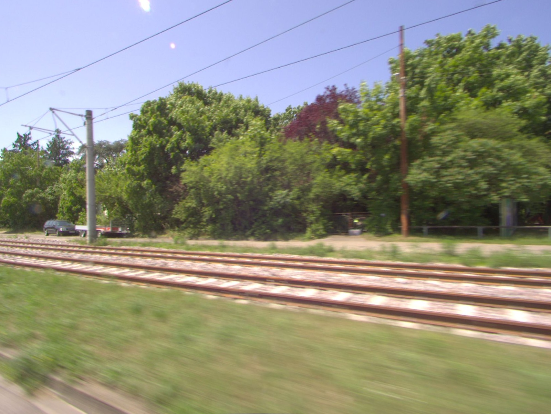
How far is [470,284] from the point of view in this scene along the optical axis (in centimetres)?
712

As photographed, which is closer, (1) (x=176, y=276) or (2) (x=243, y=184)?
(1) (x=176, y=276)

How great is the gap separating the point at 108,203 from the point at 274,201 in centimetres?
1603

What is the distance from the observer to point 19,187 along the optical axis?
135 ft

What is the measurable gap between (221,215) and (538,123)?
2073cm

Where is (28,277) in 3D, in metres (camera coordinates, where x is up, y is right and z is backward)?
(-1.39, -5.06, -6.65)

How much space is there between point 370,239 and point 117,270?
12219mm

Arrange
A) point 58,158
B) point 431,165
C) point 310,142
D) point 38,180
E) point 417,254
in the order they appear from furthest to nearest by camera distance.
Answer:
point 58,158
point 38,180
point 310,142
point 431,165
point 417,254

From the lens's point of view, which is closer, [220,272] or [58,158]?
[220,272]

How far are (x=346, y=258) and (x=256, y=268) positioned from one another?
10.7ft

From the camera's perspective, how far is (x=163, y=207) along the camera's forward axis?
82.4 feet

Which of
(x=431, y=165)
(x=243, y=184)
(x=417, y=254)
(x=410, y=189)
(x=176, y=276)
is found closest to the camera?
(x=176, y=276)

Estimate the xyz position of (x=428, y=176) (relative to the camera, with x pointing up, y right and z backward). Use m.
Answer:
(1.33, 6.87, -15.65)

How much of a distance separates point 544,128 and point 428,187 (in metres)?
22.5

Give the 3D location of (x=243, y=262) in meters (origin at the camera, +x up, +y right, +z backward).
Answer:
(-1.57, -0.96, -9.92)

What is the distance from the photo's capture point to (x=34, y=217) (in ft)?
134

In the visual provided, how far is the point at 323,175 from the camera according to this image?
18.7 m

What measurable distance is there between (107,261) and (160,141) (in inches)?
604

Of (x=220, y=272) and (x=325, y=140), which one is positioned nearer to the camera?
(x=220, y=272)

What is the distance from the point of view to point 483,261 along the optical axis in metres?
9.26

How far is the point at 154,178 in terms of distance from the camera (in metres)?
27.9

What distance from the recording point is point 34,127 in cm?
1627

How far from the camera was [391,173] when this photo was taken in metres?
18.8
